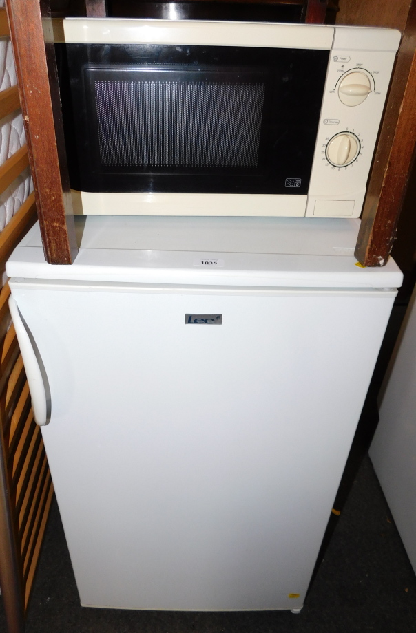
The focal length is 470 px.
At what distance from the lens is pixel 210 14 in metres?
1.18

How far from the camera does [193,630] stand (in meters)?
1.23

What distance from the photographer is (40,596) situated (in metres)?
1.27

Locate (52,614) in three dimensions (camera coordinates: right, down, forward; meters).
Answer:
(-0.41, 0.78, 1.23)

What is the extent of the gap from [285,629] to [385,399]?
0.74 meters

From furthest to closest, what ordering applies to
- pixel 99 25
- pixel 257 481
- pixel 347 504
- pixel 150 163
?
1. pixel 347 504
2. pixel 257 481
3. pixel 150 163
4. pixel 99 25

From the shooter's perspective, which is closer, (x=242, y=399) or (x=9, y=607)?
(x=242, y=399)

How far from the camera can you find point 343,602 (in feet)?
4.22

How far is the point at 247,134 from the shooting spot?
82cm

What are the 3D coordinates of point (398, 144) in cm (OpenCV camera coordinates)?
(28, -26, 70)

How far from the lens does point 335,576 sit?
4.42ft

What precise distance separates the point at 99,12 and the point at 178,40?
1.65 feet

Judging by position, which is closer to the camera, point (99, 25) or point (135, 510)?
point (99, 25)

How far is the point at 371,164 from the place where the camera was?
3.12 feet

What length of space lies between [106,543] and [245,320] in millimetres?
663

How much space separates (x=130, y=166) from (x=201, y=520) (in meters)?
0.76

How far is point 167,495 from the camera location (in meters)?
1.00

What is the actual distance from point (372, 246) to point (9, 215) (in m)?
0.70

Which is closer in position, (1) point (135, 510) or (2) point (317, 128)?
(2) point (317, 128)

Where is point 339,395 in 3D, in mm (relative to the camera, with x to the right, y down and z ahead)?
(245, 148, 873)

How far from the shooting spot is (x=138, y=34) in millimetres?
712

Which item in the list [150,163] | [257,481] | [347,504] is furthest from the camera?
[347,504]

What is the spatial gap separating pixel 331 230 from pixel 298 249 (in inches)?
5.0
